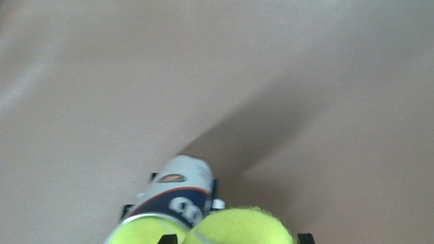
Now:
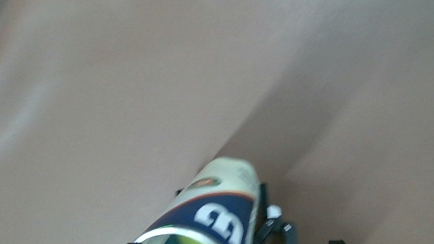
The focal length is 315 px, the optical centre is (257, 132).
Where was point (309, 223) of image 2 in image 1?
hidden
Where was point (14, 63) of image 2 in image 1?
[10, 41]
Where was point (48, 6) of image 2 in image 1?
out of view
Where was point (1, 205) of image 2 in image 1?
out of view
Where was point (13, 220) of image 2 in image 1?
out of view
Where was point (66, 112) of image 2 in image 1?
[52, 92]
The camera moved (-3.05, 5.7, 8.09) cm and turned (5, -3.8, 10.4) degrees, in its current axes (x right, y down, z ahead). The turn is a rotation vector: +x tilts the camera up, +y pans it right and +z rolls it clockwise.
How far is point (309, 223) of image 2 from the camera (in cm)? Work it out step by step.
Match in image 1: hidden, so can't triangulate
Estimated depth ≈ 38.1 cm
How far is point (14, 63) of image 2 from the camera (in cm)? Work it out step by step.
Match in image 1: (10, 41)
Lens distortion: small
Without the rotation = (10, 41) rotated by (-5, 3.8, -10.4) degrees = (36, 115)
Shift in y = 115 - 63 = 52 px
Pixels from centre = 115 - 132 = -17 px
Depth = (focal length · move down - pixels from centre · move ahead) / shift = (315 · 5.7 - (-17) · 8.09) / 52 = (1795.5 - (-137.53)) / 52 = 1933.03 / 52 = 37.2 cm
